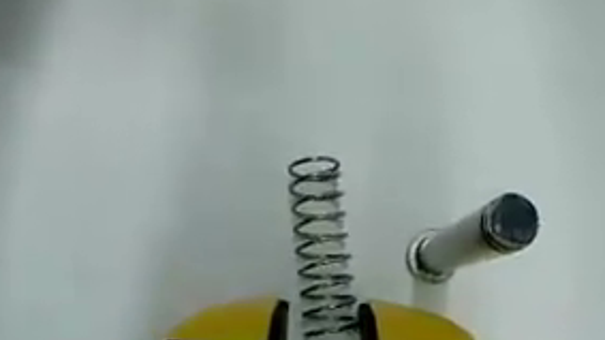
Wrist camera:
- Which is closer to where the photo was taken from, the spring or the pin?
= pin
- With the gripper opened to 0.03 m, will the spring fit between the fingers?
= yes
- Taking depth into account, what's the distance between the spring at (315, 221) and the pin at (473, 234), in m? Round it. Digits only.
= 0.06
